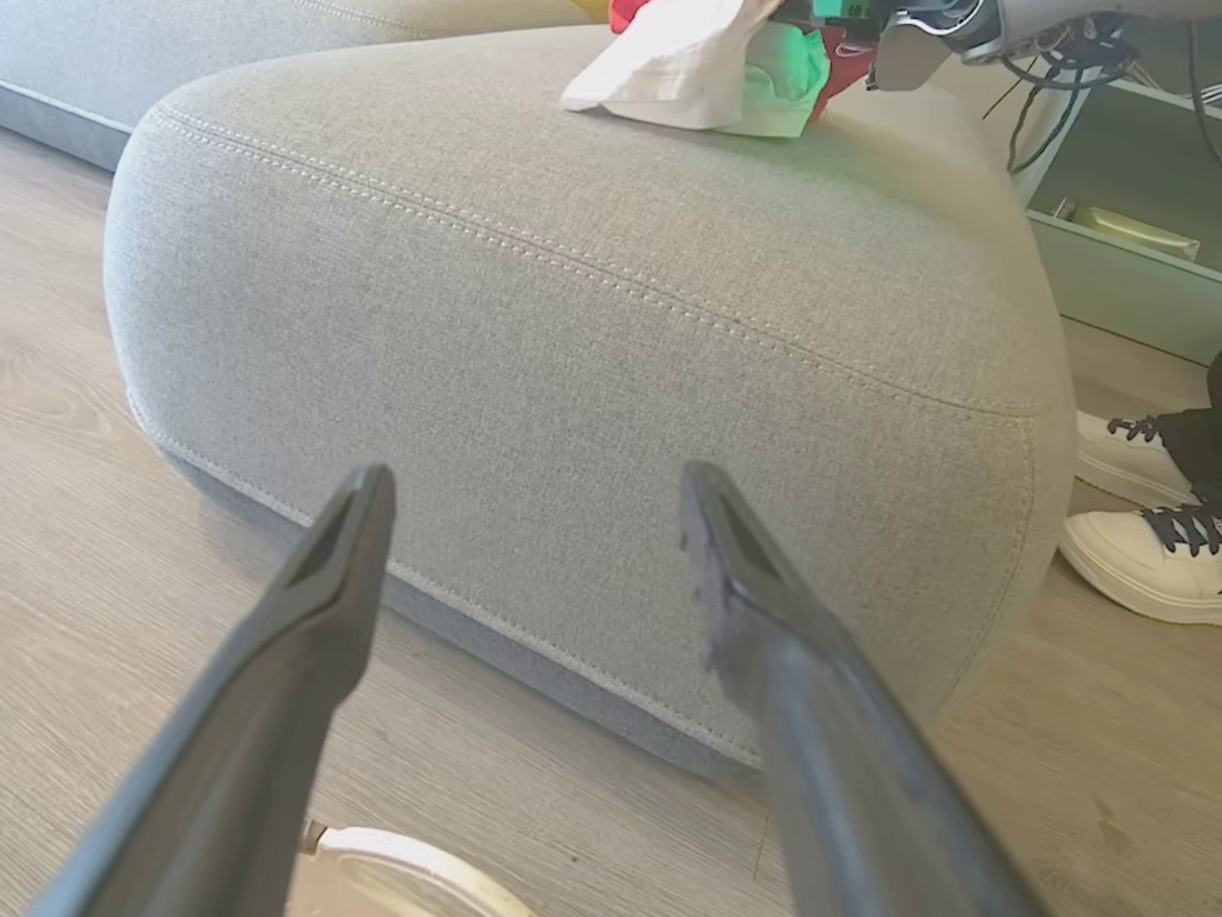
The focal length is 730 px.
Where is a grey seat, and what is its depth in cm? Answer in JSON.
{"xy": [577, 288], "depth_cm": 33.5}
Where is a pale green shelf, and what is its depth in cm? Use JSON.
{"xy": [1156, 288], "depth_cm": 137.8}
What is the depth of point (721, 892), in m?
0.446
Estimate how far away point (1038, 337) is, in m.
0.346
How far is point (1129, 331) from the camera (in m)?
1.427
